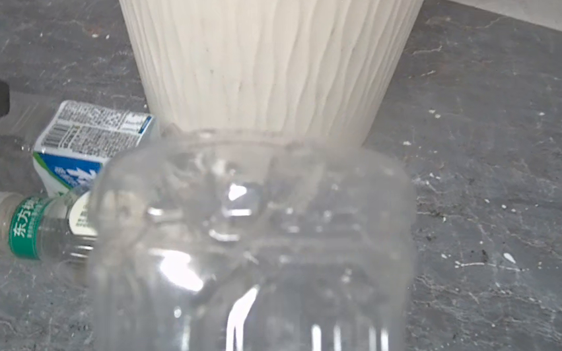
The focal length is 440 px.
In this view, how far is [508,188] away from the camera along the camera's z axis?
0.40 m

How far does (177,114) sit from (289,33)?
12.0 centimetres

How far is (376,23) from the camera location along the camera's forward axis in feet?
0.89

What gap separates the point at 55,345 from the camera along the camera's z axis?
0.28 m

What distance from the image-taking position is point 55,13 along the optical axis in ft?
1.63

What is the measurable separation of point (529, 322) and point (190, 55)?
28.8 cm

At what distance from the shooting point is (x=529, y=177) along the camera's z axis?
0.40 meters

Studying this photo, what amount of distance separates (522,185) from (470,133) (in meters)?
0.06

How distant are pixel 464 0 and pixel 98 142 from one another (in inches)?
19.82

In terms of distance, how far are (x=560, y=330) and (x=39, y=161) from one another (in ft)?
1.24

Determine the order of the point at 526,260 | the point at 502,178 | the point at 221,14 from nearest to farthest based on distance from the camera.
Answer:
the point at 221,14 → the point at 526,260 → the point at 502,178

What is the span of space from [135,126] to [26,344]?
0.15 metres

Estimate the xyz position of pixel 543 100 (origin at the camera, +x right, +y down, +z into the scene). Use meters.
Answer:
(0.267, -0.072, 0.470)

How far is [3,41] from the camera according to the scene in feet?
1.51

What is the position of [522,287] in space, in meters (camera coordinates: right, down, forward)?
(0.175, 0.077, 0.339)

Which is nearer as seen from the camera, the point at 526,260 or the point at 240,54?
the point at 240,54

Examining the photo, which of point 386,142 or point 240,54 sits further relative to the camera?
point 386,142

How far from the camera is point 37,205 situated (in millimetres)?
287

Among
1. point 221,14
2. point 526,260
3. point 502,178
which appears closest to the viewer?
point 221,14

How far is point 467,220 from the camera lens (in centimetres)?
37.0

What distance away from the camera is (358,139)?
0.39m

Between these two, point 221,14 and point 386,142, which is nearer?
point 221,14

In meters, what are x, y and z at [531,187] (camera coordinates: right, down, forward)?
(0.215, 0.009, 0.398)
